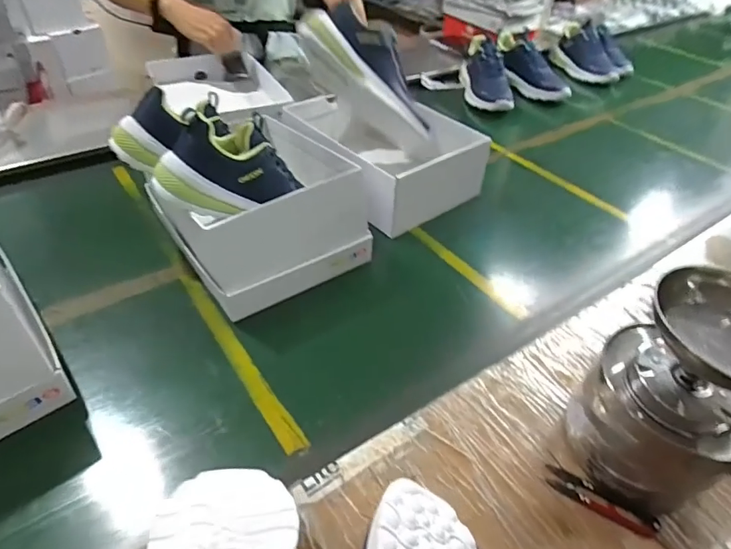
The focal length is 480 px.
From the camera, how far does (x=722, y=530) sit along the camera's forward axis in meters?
0.441

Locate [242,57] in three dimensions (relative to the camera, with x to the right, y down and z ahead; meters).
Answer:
(-0.303, -0.531, 1.173)

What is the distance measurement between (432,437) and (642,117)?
1318 mm

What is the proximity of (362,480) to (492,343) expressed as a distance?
262 mm

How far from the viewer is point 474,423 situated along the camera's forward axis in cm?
50.2

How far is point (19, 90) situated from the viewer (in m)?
1.363

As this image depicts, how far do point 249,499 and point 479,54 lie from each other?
1190 millimetres

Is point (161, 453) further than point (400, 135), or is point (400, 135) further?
point (400, 135)

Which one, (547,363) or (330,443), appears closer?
(330,443)

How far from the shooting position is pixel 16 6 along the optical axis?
70.01 inches

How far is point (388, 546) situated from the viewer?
0.335 metres

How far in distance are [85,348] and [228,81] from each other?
0.829 metres

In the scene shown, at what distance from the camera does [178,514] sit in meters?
0.365

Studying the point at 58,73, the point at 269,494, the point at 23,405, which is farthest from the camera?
the point at 58,73

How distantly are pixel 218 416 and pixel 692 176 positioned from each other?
113.8cm

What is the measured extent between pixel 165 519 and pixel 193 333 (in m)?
0.294

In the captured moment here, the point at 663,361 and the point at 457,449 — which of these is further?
the point at 457,449

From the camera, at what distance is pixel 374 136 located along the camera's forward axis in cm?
110.3

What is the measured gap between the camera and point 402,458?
1.549ft

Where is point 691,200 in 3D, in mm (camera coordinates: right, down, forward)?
(763, -173, 1120)

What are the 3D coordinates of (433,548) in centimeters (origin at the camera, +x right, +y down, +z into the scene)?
(5.1, 20.6, 36.1)

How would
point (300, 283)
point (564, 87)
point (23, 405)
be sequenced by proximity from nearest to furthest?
1. point (23, 405)
2. point (300, 283)
3. point (564, 87)

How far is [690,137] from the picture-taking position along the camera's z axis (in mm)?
1276
